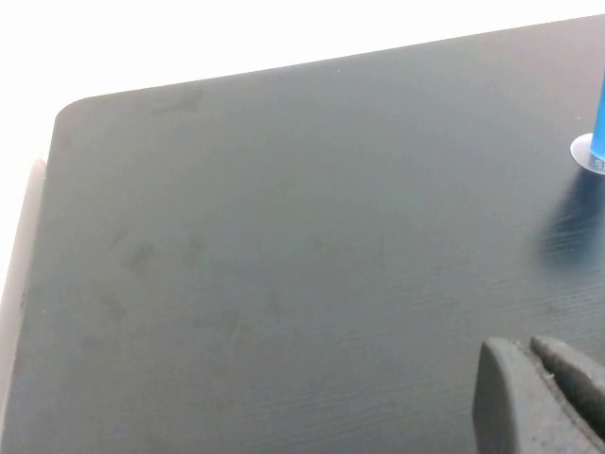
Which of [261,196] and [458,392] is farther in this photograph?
[261,196]

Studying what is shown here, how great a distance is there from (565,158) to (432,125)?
118mm

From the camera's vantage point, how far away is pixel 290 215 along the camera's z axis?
0.474 m

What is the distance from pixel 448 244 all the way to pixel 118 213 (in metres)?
0.279

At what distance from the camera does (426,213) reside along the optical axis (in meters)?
0.455

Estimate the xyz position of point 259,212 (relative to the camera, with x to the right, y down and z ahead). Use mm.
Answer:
(-38, -17, 480)

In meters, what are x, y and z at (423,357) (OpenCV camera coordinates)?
(0.076, 0.080, 0.370)

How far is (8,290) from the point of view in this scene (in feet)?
1.599

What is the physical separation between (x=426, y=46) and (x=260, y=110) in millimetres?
204

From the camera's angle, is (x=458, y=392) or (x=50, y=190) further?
(x=50, y=190)

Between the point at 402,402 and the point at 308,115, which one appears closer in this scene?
the point at 402,402

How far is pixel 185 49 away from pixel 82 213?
0.251 meters

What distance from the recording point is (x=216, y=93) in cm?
62.1

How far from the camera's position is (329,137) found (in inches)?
21.31

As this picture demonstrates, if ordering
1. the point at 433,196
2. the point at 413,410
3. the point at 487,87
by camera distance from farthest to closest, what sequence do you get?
the point at 487,87
the point at 433,196
the point at 413,410

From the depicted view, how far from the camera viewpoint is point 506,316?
38.2cm

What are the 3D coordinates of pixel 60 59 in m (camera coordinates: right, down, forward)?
(-0.277, -0.196, 0.656)

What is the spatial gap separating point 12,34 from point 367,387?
53.1cm

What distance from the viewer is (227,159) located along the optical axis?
53.7cm

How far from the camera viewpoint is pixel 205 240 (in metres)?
0.465

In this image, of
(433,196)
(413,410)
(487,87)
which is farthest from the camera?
(487,87)

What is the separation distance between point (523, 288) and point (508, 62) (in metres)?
0.299

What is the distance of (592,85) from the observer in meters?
0.549
